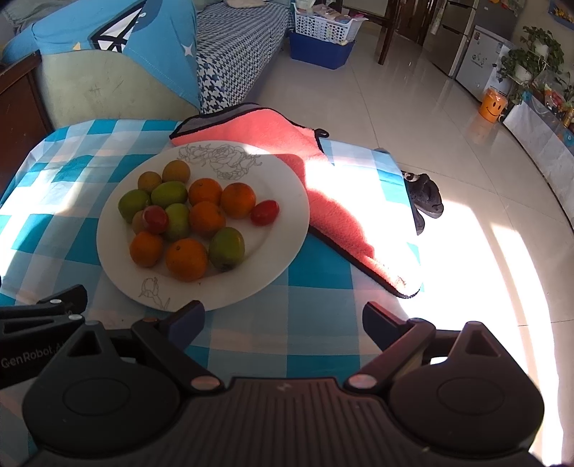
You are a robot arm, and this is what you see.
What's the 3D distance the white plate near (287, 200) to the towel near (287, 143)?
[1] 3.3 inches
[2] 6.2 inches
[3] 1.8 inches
1
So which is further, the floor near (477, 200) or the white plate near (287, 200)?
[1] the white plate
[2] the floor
2
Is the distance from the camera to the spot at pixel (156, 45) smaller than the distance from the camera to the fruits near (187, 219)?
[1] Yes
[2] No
2
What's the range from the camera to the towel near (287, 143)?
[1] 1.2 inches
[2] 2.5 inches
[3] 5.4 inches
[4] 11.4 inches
4
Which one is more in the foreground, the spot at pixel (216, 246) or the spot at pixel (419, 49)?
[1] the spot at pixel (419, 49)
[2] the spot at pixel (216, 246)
2
